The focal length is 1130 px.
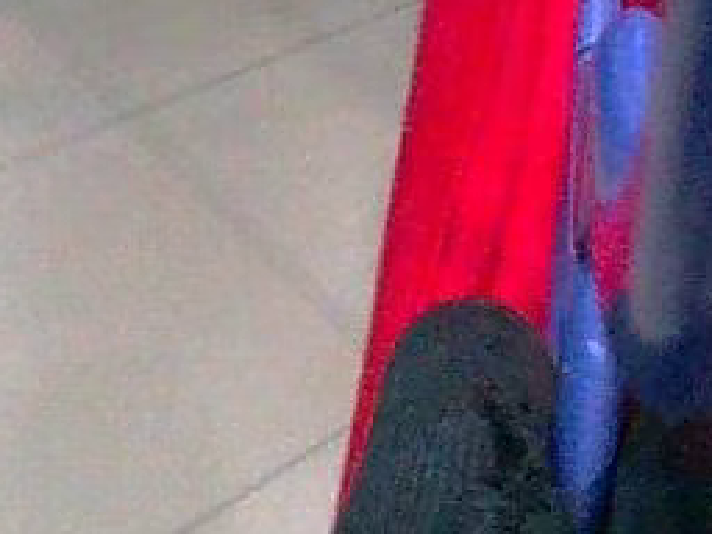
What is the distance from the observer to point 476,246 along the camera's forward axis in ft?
0.32

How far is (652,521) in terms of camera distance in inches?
2.59

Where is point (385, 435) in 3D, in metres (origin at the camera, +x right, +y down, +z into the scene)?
(0.002, 0.011, 0.074)

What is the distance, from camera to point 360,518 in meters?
0.07

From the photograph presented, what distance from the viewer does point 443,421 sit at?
7.2 centimetres

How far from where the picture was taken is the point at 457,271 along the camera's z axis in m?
0.10

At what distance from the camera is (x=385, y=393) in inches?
3.13

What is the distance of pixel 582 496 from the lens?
71 millimetres

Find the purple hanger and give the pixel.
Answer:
(610,218)

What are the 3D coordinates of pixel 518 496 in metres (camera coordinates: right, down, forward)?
(0.010, 0.014, 0.067)

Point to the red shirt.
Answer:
(499, 95)

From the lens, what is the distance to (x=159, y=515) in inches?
39.70
